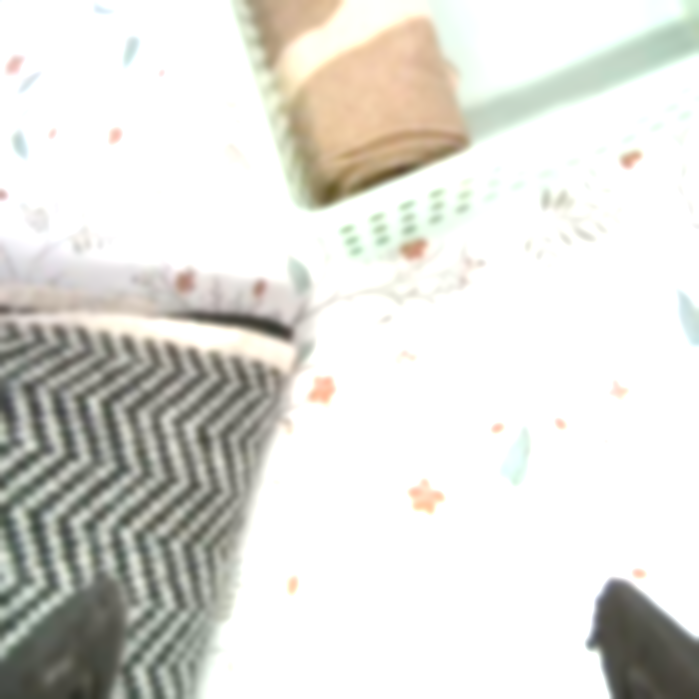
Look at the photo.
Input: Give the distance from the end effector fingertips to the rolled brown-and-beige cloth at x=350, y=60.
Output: 217 mm.
